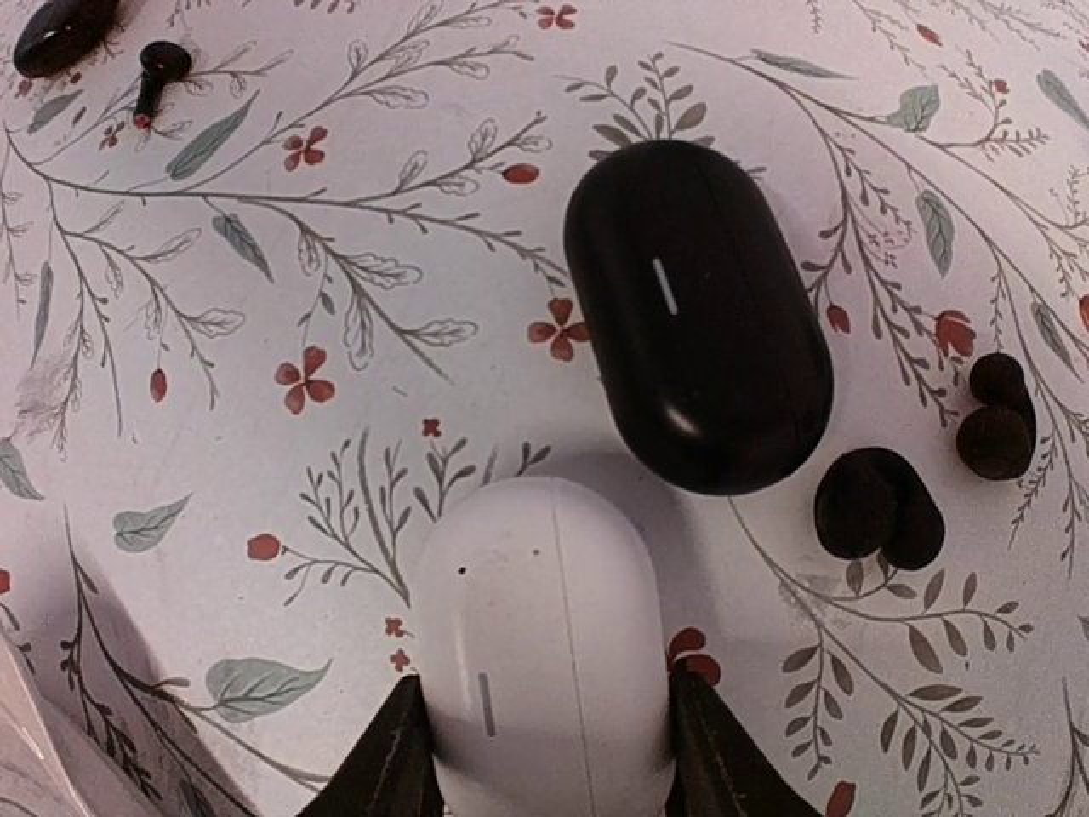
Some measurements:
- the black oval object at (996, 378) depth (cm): 9.6
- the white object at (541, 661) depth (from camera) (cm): 7.6
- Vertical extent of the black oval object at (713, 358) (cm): 2.3
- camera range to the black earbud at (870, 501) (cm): 9.2
